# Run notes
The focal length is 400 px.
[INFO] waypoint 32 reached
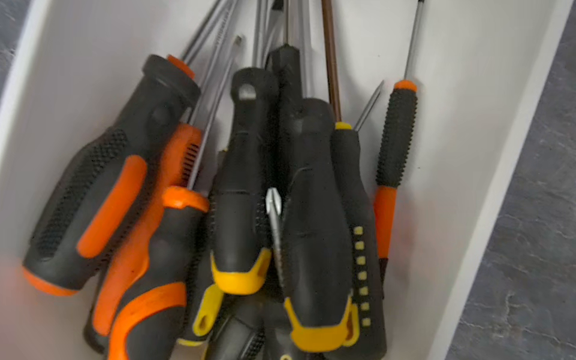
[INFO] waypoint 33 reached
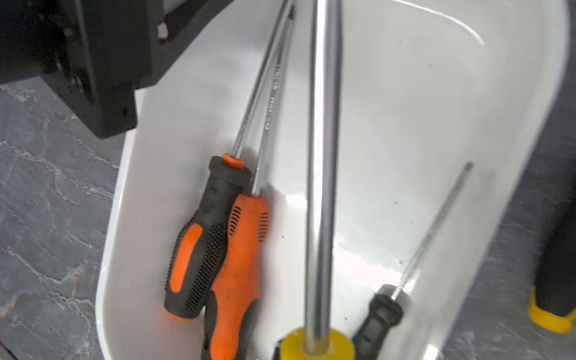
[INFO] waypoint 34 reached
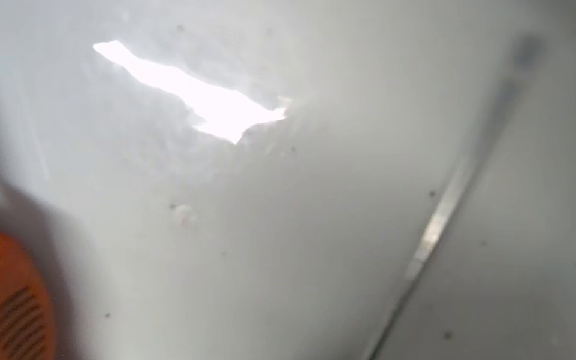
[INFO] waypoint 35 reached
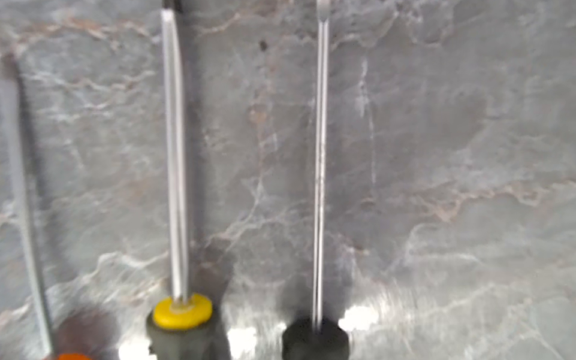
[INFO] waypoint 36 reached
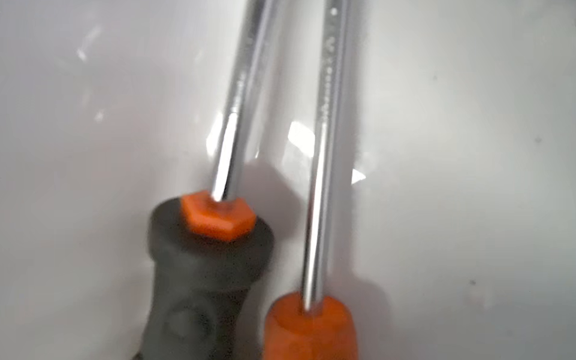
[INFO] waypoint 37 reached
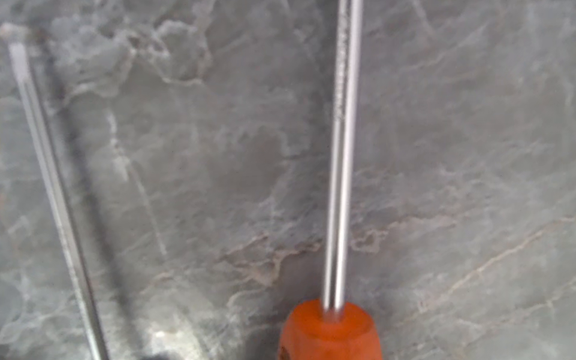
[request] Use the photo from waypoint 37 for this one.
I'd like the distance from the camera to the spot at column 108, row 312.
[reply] 88 millimetres
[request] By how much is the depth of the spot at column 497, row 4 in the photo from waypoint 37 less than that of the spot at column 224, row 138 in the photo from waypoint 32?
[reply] 126 millimetres
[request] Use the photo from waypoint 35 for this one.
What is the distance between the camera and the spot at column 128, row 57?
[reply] 96 millimetres
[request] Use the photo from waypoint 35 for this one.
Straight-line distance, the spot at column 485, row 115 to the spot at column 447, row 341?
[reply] 62 millimetres
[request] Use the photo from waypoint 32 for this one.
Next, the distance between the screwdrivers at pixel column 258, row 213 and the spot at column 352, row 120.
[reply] 74 millimetres
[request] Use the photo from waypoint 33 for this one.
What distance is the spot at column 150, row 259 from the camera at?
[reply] 232 millimetres
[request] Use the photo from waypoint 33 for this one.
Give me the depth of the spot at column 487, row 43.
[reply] 218 millimetres
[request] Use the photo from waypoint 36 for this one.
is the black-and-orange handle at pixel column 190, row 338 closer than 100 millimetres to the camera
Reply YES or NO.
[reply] YES
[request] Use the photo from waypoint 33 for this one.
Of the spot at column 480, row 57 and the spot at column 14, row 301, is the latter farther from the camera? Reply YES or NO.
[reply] YES
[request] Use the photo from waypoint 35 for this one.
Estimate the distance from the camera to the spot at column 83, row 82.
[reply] 98 millimetres
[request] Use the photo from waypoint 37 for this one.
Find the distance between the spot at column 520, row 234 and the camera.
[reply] 88 millimetres
